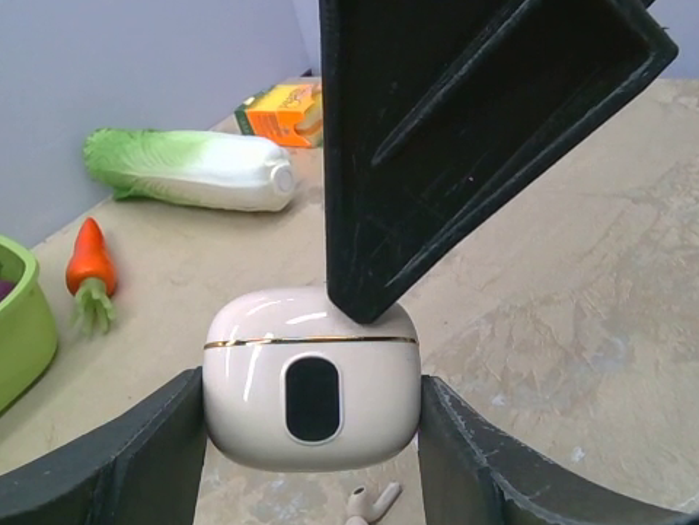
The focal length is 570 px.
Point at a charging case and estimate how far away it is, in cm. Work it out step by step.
Location: (310, 381)
Edges: (203, 379), (420, 379)
Apparent size = 420 - 203 = 217 px
Actual size: about 5.1 cm
Depth = focal length * actual size / apparent size = 570 * 5.1 / 217 = 13.4 cm
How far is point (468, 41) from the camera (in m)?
0.105
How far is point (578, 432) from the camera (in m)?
0.302
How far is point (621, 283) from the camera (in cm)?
37.7
